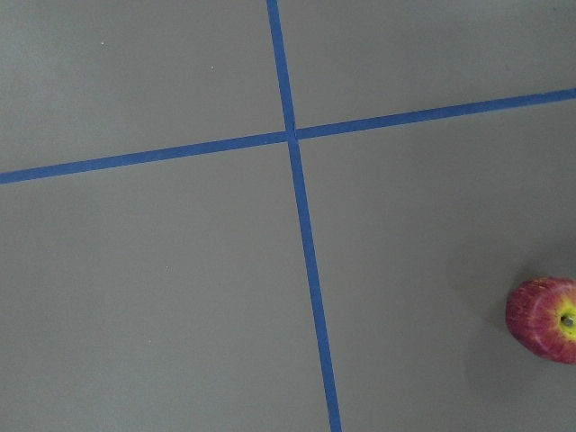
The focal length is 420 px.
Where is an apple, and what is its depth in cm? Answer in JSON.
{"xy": [541, 306], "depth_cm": 32.4}
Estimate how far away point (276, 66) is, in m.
0.379
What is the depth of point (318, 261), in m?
0.377
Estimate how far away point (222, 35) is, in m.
0.380
